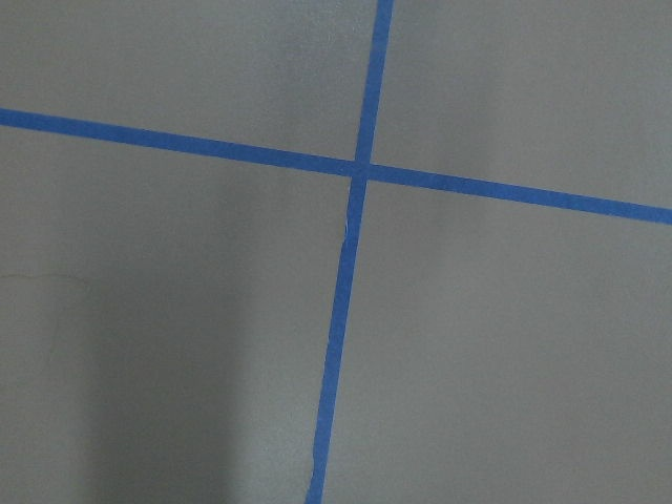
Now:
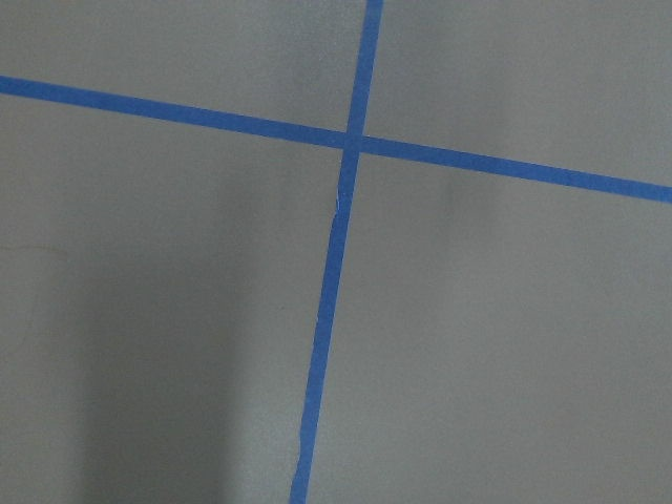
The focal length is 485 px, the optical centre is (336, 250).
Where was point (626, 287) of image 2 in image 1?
[624, 305]
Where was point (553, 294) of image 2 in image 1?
[554, 313]
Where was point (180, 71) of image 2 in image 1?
[195, 105]
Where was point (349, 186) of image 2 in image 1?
[357, 212]
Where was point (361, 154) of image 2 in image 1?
[369, 181]
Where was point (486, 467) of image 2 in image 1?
[491, 479]
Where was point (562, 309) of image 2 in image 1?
[562, 327]
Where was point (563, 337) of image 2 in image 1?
[563, 354]
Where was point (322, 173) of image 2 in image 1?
[332, 200]
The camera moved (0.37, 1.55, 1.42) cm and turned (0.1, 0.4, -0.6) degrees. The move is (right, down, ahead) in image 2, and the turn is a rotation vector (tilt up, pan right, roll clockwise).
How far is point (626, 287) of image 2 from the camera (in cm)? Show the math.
Same point in image 1: (624, 305)
Lens distortion: small
Without the rotation = (624, 305) rotated by (-0.1, -0.4, 0.6) degrees = (619, 309)
Shift in y = 309 - 287 = 22 px
Pixels from centre = 309 - 250 = 59 px
Depth = (focal length * move down - pixels from centre * move ahead) / shift = (485 * 1.55 - 59 * 1.42) / 22 = (751.75 - 83.78) / 22 = 667.97 / 22 = 30.4 cm
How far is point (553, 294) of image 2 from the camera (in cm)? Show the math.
Same point in image 1: (554, 313)
Lens distortion: small
Without the rotation = (554, 313) rotated by (-0.1, -0.4, 0.6) degrees = (549, 316)
Shift in y = 316 - 294 = 22 px
Pixels from centre = 316 - 250 = 66 px
Depth = (focal length * move down - pixels from centre * move ahead) / shift = (485 * 1.55 - 66 * 1.42) / 22 = (751.75 - 93.72) / 22 = 658.03 / 22 = 29.9 cm
